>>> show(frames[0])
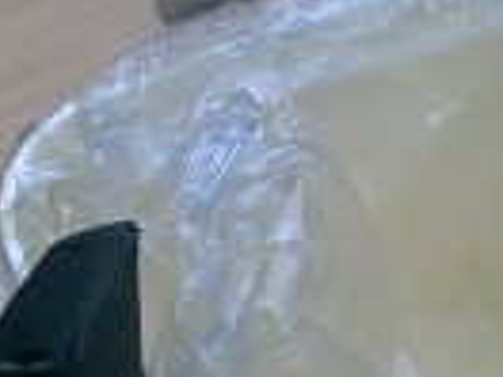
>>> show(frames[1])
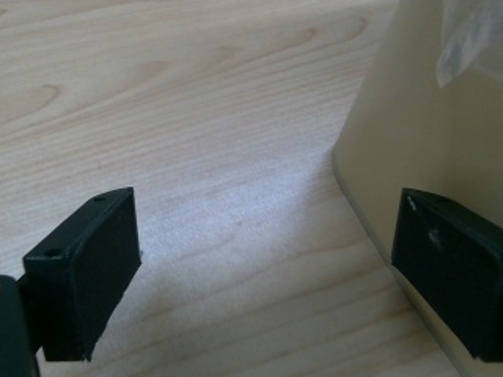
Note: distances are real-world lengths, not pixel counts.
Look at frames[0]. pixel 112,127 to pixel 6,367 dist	76 millimeters
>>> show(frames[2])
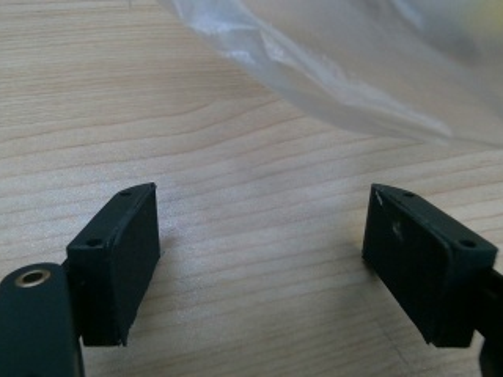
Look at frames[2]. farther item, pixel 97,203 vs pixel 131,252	pixel 97,203
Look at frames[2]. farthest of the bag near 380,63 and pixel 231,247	the bag near 380,63
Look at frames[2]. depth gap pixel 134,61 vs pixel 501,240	33 millimeters
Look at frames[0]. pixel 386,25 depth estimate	169 millimeters
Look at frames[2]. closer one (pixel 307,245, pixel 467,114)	pixel 307,245
